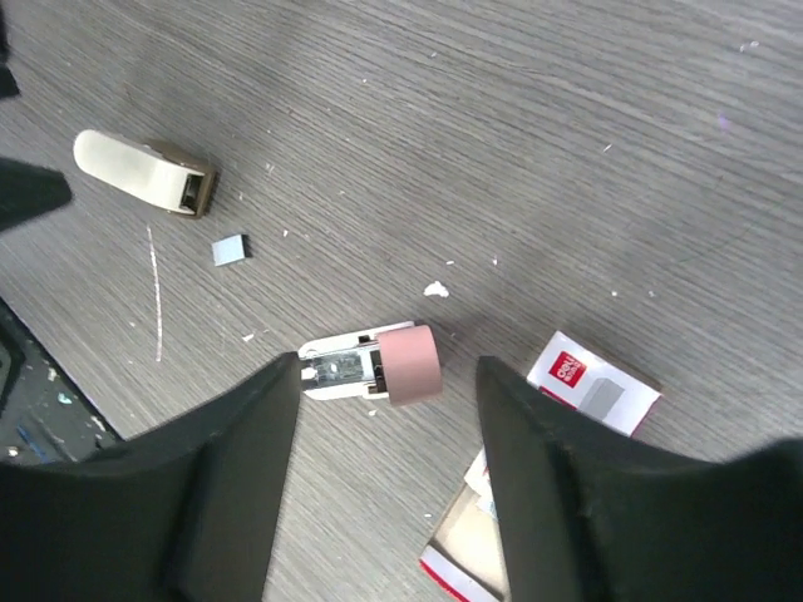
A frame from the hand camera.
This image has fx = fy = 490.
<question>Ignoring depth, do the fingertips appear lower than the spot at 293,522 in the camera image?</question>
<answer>no</answer>
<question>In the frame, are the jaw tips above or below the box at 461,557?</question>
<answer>above</answer>
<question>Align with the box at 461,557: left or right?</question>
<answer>right</answer>
